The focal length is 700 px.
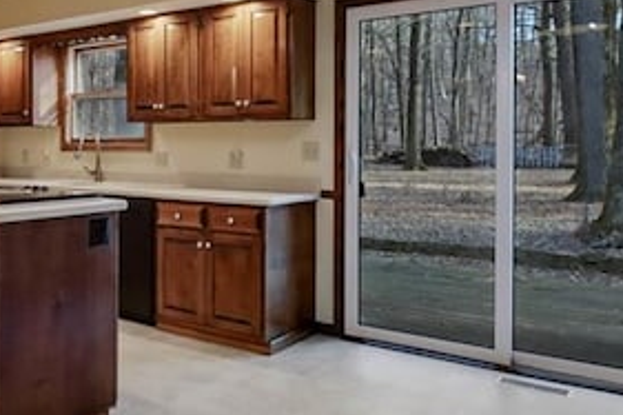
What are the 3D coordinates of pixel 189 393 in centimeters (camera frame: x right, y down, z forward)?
(-62, 92, 349)

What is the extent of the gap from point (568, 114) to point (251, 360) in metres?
2.23

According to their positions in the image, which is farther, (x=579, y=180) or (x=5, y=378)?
(x=579, y=180)

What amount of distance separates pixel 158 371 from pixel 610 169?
2.66 meters

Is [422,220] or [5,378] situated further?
[422,220]

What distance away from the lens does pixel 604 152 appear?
410 cm

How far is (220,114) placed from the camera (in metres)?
4.68

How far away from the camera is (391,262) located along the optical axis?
187 inches

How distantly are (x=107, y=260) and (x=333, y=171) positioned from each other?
2071mm

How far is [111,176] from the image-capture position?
18.3ft

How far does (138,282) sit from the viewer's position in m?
4.73

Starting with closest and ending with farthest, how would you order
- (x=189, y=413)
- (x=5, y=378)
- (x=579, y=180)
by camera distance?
(x=5, y=378) → (x=189, y=413) → (x=579, y=180)

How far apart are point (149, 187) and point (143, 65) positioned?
904 mm

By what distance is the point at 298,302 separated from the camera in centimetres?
465

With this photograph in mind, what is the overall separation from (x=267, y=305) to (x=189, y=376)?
71 centimetres

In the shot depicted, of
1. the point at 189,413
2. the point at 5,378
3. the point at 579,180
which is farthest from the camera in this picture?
the point at 579,180

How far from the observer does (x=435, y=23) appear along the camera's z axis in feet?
14.6

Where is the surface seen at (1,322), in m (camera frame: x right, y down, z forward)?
(-1.14, 0.43, 2.45)

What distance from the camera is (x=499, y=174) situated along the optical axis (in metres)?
4.23

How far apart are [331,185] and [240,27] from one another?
3.94 ft

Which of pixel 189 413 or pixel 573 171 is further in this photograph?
pixel 573 171

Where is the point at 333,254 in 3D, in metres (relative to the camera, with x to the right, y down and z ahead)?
(0.12, 0.30, 4.73)

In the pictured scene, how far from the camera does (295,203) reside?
4576 millimetres
